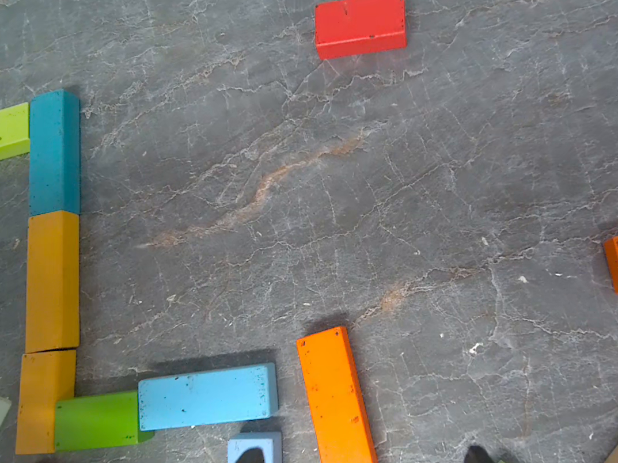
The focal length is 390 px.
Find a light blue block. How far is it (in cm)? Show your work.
Location: (231, 395)
Edges: (139, 407), (276, 389)
Span in pixels = √((276 − 139)² + (407 − 389)²) = 138 px
Actual span ≈ 9.0 cm
Distance = focal length × actual span ÷ span in pixels = 390 × 9.0 ÷ 138 = 25.4 cm
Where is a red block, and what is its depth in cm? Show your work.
Location: (358, 26)
Edges: (315, 32), (404, 18)
Span in pixels = √((404 − 315)² + (32 − 18)²) = 90 px
Actual span ≈ 5.9 cm
Distance = focal length × actual span ÷ span in pixels = 390 × 5.9 ÷ 90 = 25.6 cm
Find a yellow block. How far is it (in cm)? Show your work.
Location: (55, 230)
Edges: (52, 212), (52, 349)
Span in pixels = 349 − 212 = 137 px
Actual span ≈ 9.0 cm
Distance = focal length × actual span ÷ span in pixels = 390 × 9.0 ÷ 137 = 25.6 cm
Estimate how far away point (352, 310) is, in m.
0.243
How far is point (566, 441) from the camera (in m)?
0.211
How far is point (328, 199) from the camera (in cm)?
25.7
